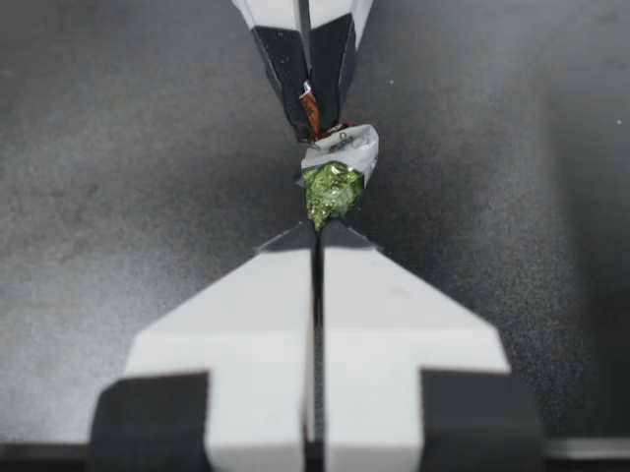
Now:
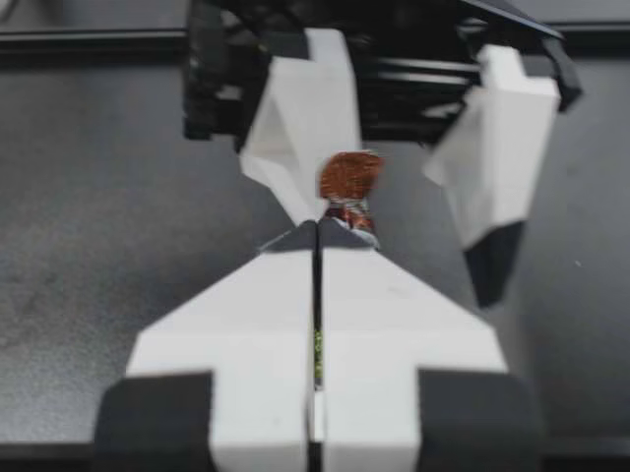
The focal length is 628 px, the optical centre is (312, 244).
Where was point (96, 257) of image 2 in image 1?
[132, 163]
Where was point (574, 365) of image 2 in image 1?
[612, 231]
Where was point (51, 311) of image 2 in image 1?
[98, 222]
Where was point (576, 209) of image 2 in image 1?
[616, 64]
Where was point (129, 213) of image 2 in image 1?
[156, 115]
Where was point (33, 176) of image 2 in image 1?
[55, 84]
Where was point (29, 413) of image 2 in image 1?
[96, 320]
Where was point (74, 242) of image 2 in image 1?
[107, 150]
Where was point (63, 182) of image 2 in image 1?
[85, 88]
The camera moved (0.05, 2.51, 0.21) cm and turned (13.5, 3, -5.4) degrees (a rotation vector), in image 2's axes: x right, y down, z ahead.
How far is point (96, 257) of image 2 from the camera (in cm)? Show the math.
Match in image 1: (132, 163)
Lens distortion: small
With the camera's turn undone = (132, 163) rotated by (-13.5, -3, 5.4) degrees = (98, 293)
Parallax in y = 293 - 257 = 36 px
Pixels from centre = 293 - 244 = 49 px
Depth = (focal length * move down - pixels from centre * move ahead) / parallax = (628 * 2.51 - 49 * 0.21) / 36 = (1576.28 - 10.29) / 36 = 1565.99 / 36 = 43.5 cm
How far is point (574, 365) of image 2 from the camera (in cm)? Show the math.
Match in image 1: (612, 231)
Lens distortion: small
With the camera's turn undone = (612, 231) rotated by (-13.5, -3, 5.4) degrees = (573, 407)
Parallax in y = 407 - 365 = 42 px
Pixels from centre = 407 - 244 = 163 px
Depth = (focal length * move down - pixels from centre * move ahead) / parallax = (628 * 2.51 - 163 * 0.21) / 42 = (1576.28 - 34.23) / 42 = 1542.05 / 42 = 36.7 cm
